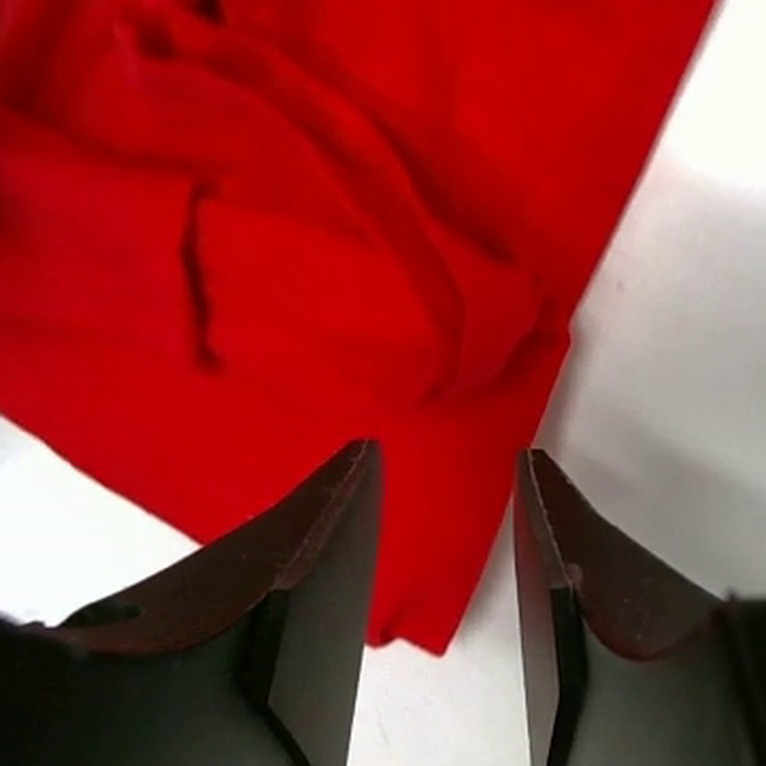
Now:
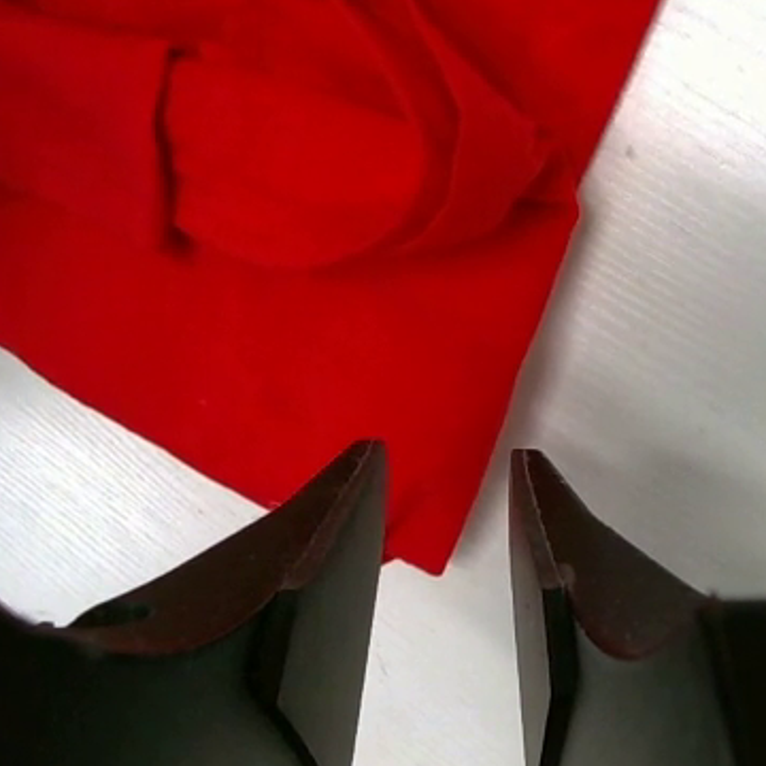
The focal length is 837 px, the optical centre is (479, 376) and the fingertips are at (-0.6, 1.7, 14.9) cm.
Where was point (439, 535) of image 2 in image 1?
[438, 622]
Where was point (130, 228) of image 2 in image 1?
[163, 342]
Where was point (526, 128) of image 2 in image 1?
[520, 282]
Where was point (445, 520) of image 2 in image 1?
[445, 610]
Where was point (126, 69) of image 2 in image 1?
[156, 201]
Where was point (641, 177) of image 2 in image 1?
[629, 308]
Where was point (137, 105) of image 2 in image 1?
[167, 233]
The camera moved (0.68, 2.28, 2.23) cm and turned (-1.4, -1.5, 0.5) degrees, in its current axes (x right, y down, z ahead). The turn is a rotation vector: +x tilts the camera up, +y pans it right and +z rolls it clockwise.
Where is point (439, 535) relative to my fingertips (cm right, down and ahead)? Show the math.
Match in image 1: (438, 622)
Lens distortion: small
Corrected for the turn = (438, 622) rotated by (1.4, 1.5, -0.5) degrees = (462, 600)
Disparity in y = 600 - 535 = 65 px
Pixels from centre = 600 - 376 = 224 px
Depth = (focal length × move down - pixels from centre × move ahead) / disparity = (837 × 2.28 - 224 × 2.23) / 65 = (1908.36 - 499.52) / 65 = 1408.84 / 65 = 21.7 cm
Right of the camera = (x - centre x) × depth / focal length = (439 - 479) × 21.7 / 837 = -1.0 cm
Down from the camera = (y - centre y) × depth / focal length = (535 - 376) × 21.7 / 837 = 4.1 cm
From the fingertips = (right, down, depth) - fingertips = (-1.0, 4.1, 21.7) - (-0.6, 1.7, 14.9) = (-0.4, 2.4, 6.8) cm
Between the fingers? no
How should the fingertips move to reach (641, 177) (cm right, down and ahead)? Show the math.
Match in image 1: (629, 308)
Lens distortion: small
Corrected for the turn = (629, 308) rotated by (1.4, 1.5, -0.5) degrees = (651, 286)
Disparity in y = 286 - 177 = 109 px
Pixels from centre = 286 - 376 = -90 px
Depth = (focal length × move down - pixels from centre × move ahead) / disparity = (837 × 2.28 - (-90) × 2.23) / 109 = (1908.36 - (-200.7)) / 109 = 2109.06 / 109 = 19.3 cm
Right of the camera = (x - centre x) × depth / focal length = (641 - 479) × 19.3 / 837 = 3.7 cm
Down from the camera = (y - centre y) × depth / focal length = (177 - 376) × 19.3 / 837 = -4.6 cm
From the fingertips = (right, down, depth) - fingertips = (3.7, -4.6, 19.3) - (-0.6, 1.7, 14.9) = (4.3, -6.3, 4.4) cm
Between the fingers? no
